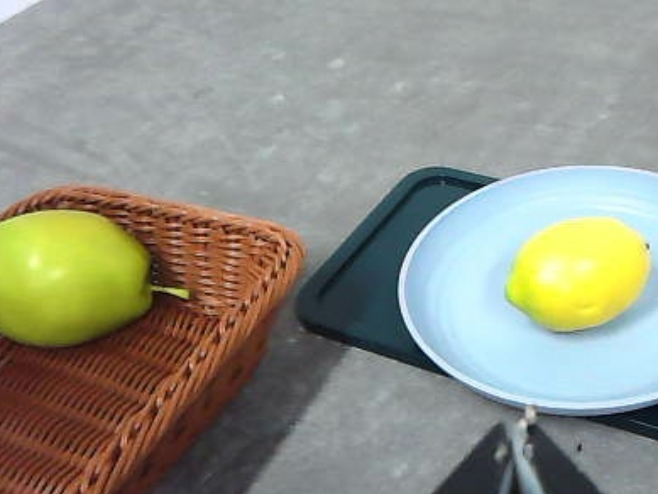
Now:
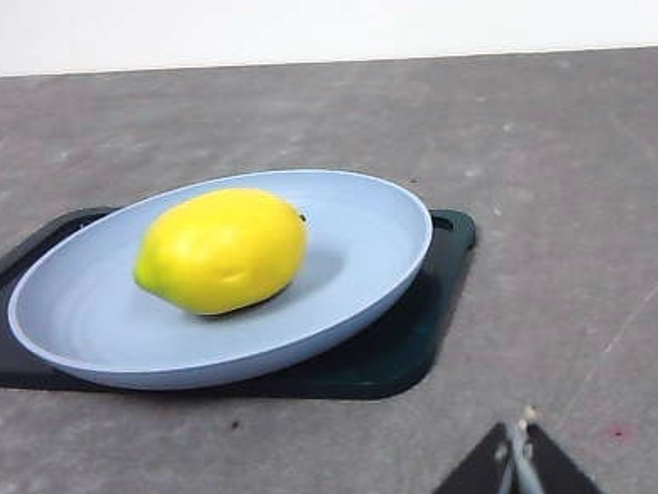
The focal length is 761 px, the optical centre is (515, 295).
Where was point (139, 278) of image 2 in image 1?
[510, 296]
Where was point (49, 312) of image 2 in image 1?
[423, 294]
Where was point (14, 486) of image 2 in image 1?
[406, 465]
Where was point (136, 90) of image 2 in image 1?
[454, 7]
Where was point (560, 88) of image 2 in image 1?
out of view
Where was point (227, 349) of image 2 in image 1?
[572, 368]
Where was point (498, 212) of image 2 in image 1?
out of view
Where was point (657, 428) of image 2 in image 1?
out of view
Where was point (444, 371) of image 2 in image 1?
out of view
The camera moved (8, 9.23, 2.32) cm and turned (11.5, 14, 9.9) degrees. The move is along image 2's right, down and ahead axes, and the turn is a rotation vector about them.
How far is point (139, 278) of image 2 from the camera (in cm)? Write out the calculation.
Match in image 1: (510, 296)
Lens distortion: small
Corrected for the turn = (510, 296) rotated by (-11.5, -14, -9.9) degrees = (332, 471)
Disparity in x = 332 − 139 = 193 px
Pixels from centre = 332 − 515 = -183 px
Depth = (focal length × move right − pixels from centre × move ahead) / disparity = (761 × 8 − (-183) × 2.32) / 193 = (6088 − (-424.56)) / 193 = 6512.56 / 193 = 33.7 cm
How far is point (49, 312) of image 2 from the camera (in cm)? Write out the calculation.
Match in image 1: (423, 294)
Lens distortion: small
Corrected for the turn = (423, 294) rotated by (-11.5, -14, -9.9) degrees = (236, 488)
Disparity in x = 236 − 49 = 187 px
Pixels from centre = 236 − 515 = -279 px
Depth = (focal length × move right − pixels from centre × move ahead) / disparity = (761 × 8 − (-279) × 2.32) / 187 = (6088 − (-647.28)) / 187 = 6735.28 / 187 = 36.0 cm
